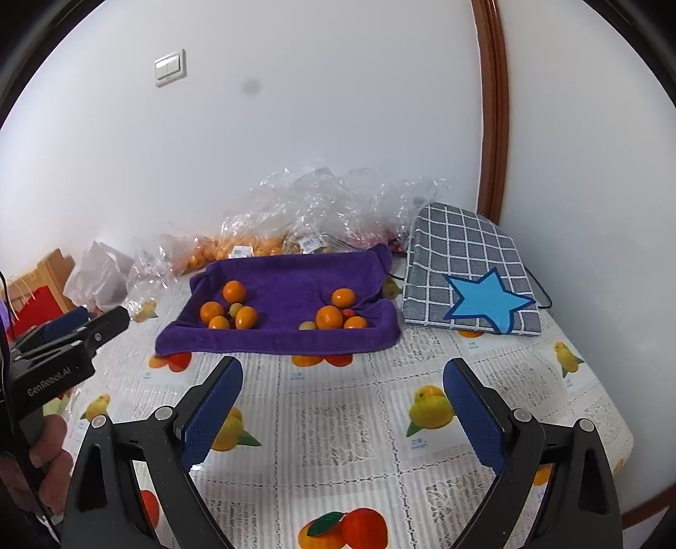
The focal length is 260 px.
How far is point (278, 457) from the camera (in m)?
0.226
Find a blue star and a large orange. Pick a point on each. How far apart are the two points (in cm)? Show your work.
Blue star: pixel (484, 298), depth ≈ 38.0 cm
Large orange: pixel (329, 317), depth ≈ 35.4 cm
Gap in the image plane ≈ 25.0 cm
Depth gap = 38.0 − 35.4 = 2.6 cm
Straight-line distance = √(gap in the image plane² + depth gap²) = √(25.0² + 2.6²) = 25.1 cm
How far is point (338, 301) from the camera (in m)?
0.402
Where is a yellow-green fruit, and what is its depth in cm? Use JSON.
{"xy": [433, 412], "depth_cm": 26.0}
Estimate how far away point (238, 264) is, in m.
0.498
